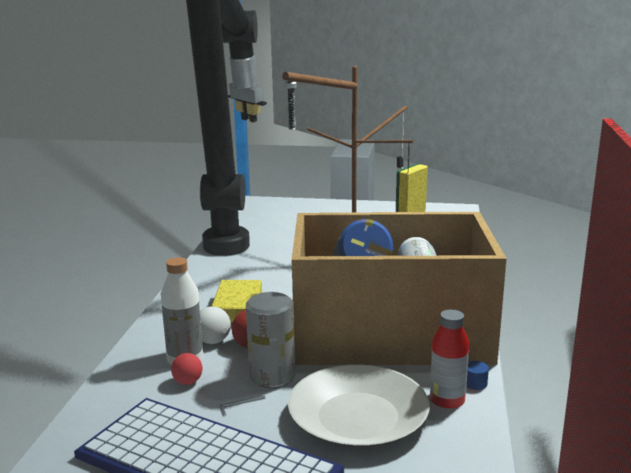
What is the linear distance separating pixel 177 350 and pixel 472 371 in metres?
0.426

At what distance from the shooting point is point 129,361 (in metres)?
1.110

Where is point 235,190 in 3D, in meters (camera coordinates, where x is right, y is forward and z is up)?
(-0.158, 1.454, 0.091)

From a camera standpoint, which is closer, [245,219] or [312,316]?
[312,316]

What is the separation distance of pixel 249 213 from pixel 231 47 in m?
0.397

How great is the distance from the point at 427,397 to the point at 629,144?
77.7 cm

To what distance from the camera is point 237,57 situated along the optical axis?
69.13 inches

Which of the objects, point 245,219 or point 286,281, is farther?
point 245,219

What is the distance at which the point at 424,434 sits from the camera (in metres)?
0.931

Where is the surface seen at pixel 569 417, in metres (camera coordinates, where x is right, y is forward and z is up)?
(0.654, 1.898, -0.467)

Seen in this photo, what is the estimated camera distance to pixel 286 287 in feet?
4.425

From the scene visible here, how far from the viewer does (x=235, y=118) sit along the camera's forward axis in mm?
2842

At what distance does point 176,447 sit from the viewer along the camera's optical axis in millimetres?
887

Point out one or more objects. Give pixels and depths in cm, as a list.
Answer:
- hex key [239, 402]: 100.0 cm
- plate [358, 404]: 98.8 cm
- bottle [449, 361]: 95.8 cm

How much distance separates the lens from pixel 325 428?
0.939m

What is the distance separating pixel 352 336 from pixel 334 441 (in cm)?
22.0

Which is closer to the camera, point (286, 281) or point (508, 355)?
point (286, 281)

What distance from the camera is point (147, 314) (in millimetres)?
1256
